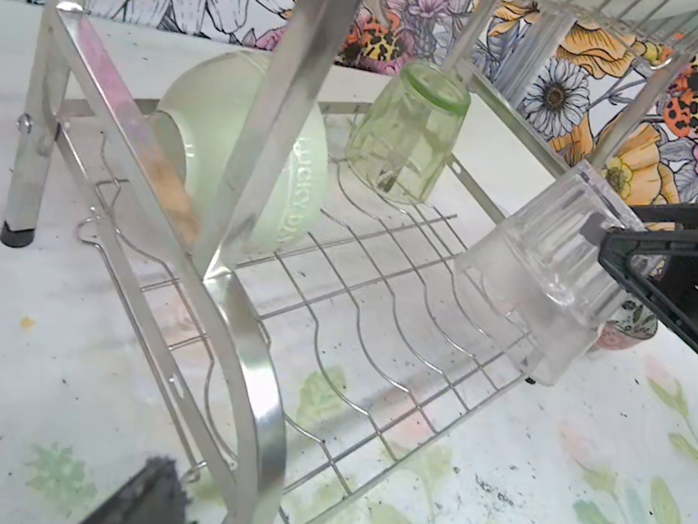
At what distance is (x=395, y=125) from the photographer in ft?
1.466

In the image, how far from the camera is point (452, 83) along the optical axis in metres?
0.459

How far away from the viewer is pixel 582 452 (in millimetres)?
465

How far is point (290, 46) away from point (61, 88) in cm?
19.9

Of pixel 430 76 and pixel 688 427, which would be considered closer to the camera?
pixel 430 76

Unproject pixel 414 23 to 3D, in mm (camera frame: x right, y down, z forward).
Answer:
(89, -308, 757)

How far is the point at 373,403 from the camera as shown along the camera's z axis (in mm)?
415

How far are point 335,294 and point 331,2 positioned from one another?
1.045ft

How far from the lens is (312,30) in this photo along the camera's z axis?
159mm

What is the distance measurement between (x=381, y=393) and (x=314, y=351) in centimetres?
5.4

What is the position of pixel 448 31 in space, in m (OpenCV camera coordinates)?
(0.144, -0.315, 0.795)

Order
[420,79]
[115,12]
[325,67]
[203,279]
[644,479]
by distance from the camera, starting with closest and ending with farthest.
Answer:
[325,67] → [203,279] → [420,79] → [644,479] → [115,12]

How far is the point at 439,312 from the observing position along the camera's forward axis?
19.75 inches

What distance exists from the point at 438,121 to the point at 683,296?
23.2cm

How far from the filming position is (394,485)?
1.259 feet

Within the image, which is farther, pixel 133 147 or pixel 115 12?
pixel 115 12

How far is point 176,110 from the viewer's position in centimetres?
31.5
